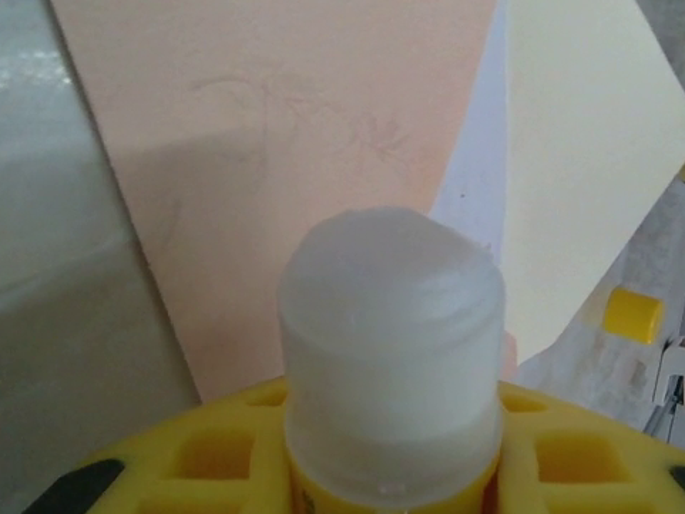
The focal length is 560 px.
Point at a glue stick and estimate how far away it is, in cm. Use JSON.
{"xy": [392, 302], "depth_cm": 4.9}
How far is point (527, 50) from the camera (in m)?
0.160
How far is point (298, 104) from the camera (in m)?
0.100
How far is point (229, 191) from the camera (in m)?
0.092
